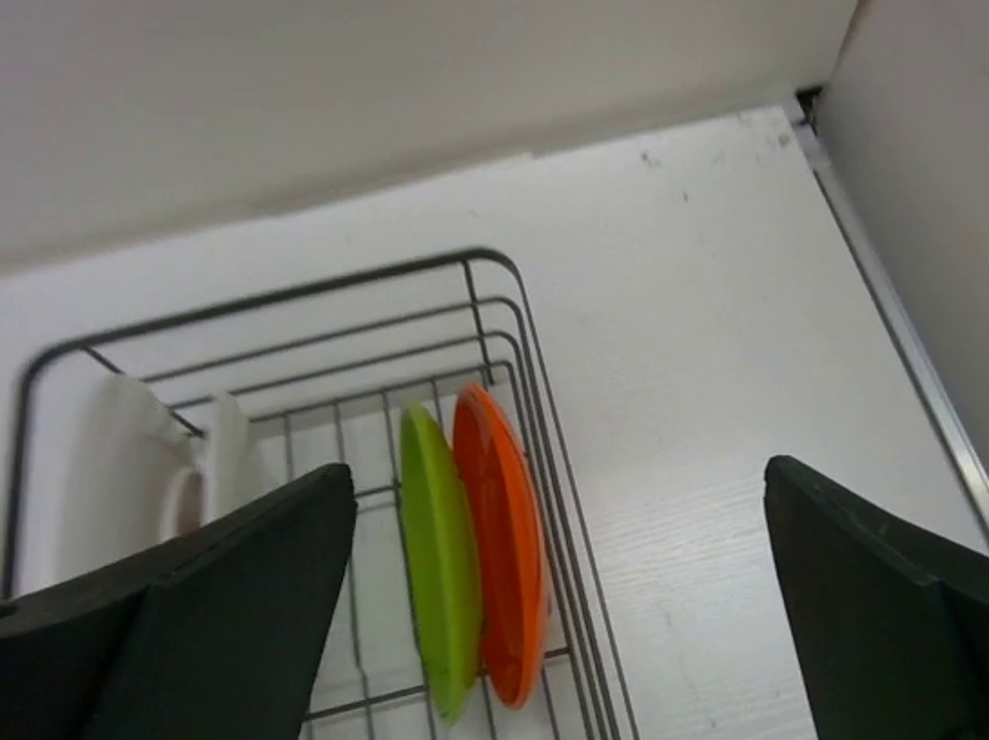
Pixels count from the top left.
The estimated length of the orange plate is 0.13 m.
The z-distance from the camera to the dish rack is 0.46 m.
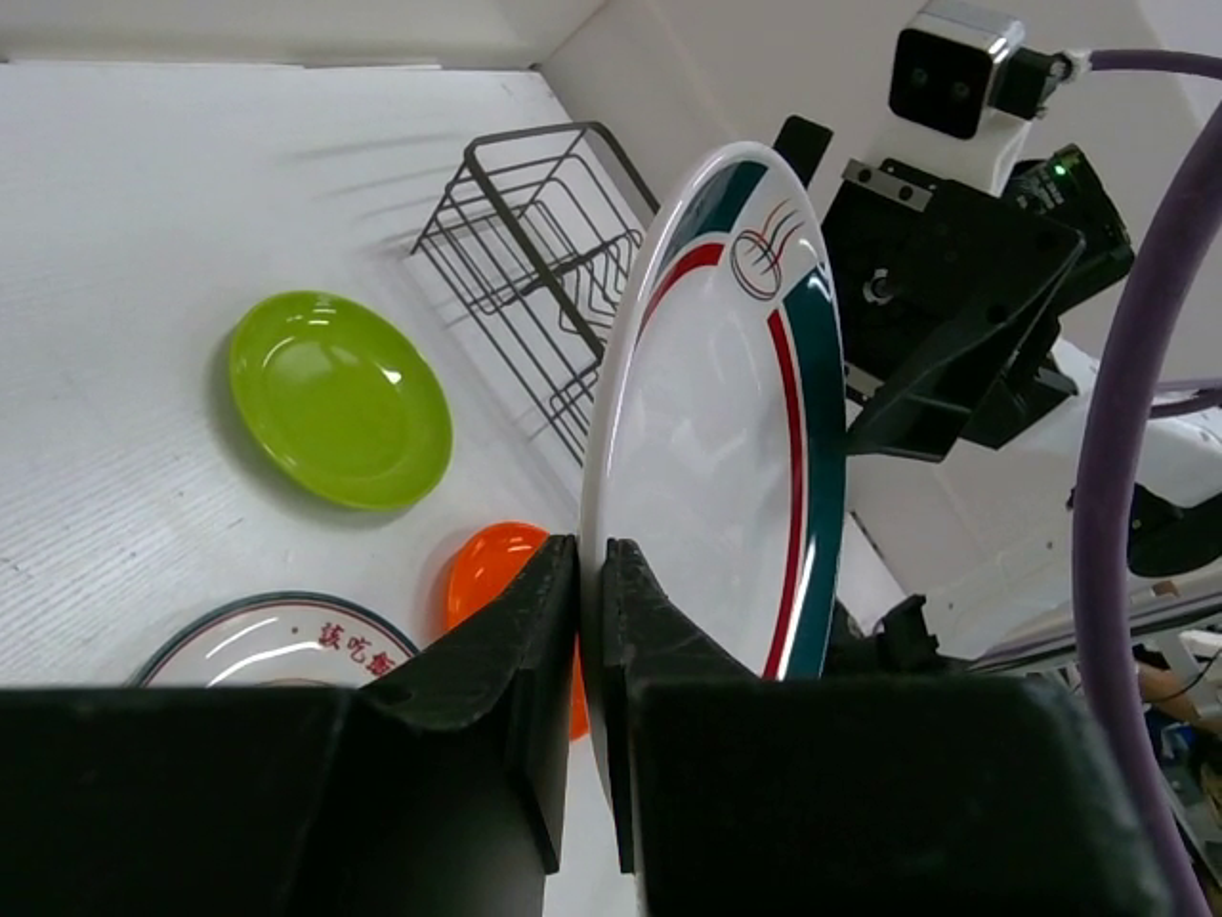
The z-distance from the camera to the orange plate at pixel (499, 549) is 0.51 m.
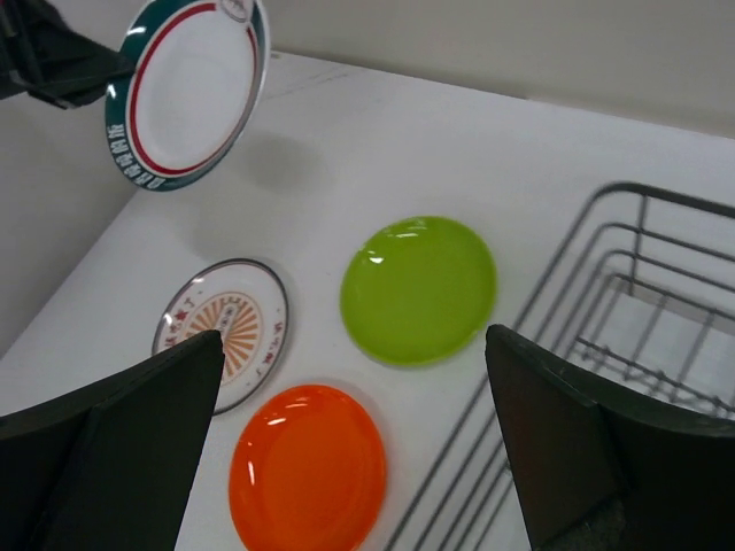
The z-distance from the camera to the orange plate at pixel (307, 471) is 0.40 m.
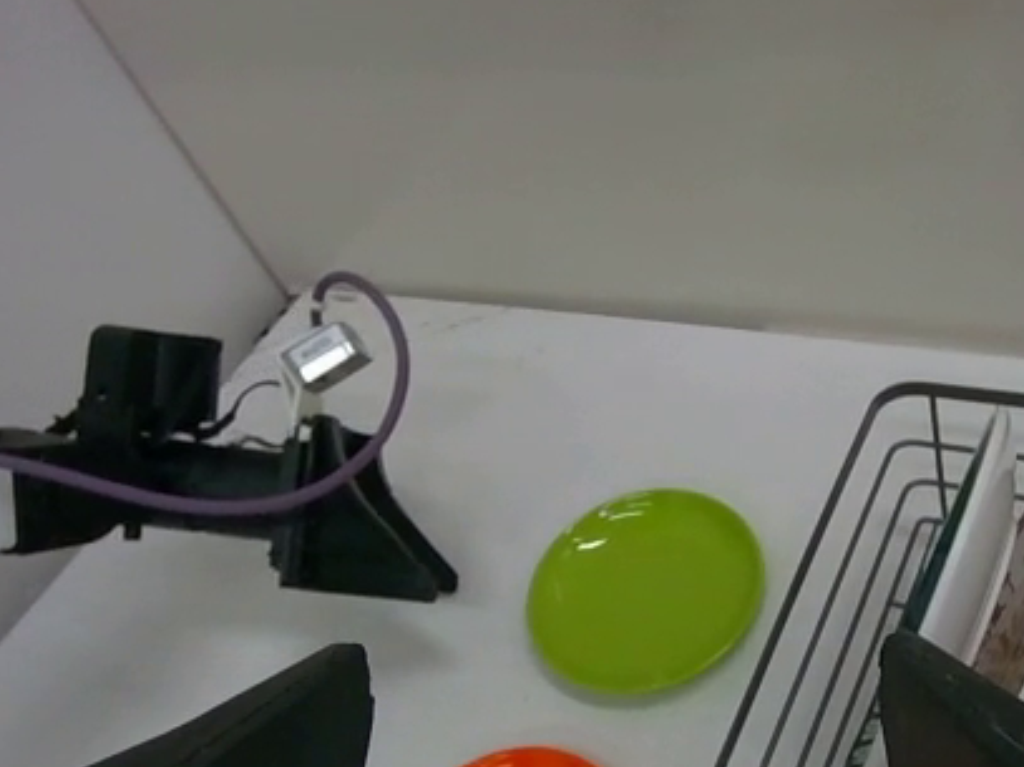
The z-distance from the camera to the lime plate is 0.63 m.
